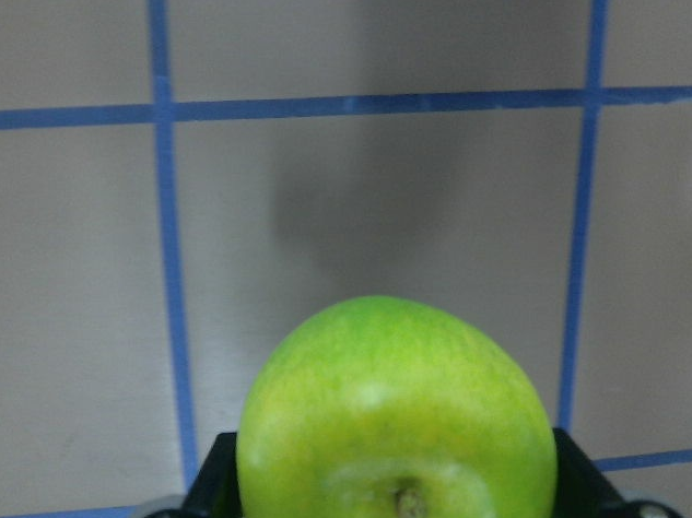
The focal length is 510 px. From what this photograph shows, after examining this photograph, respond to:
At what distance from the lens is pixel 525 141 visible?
0.959 feet

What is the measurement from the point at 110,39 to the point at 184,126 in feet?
0.180

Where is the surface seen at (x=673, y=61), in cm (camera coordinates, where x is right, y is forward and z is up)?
(19.0, 29.0, 11.4)

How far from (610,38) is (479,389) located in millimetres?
250

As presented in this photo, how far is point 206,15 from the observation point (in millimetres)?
262

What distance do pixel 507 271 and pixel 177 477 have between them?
0.242m

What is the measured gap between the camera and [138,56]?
0.264m

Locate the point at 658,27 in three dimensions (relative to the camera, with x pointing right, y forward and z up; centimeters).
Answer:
(17.8, 28.5, 13.2)

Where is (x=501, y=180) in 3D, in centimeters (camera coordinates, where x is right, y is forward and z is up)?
(9.1, 29.6, 4.6)

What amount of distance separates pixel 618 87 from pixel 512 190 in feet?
0.274

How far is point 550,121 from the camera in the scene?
29.1cm

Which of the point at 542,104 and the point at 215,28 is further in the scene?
the point at 542,104

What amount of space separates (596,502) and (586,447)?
0.264 meters

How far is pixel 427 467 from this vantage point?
0.411ft

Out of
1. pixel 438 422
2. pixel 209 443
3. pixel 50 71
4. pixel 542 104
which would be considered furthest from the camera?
pixel 209 443

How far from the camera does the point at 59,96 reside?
10.41 inches

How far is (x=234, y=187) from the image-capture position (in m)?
0.283

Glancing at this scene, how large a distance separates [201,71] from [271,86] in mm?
37

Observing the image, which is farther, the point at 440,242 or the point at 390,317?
the point at 440,242

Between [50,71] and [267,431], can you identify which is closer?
[267,431]

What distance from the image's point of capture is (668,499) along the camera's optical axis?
357mm

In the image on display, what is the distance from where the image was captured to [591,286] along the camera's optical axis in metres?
0.316

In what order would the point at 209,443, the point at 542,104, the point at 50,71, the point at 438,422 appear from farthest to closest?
the point at 209,443 → the point at 542,104 → the point at 50,71 → the point at 438,422
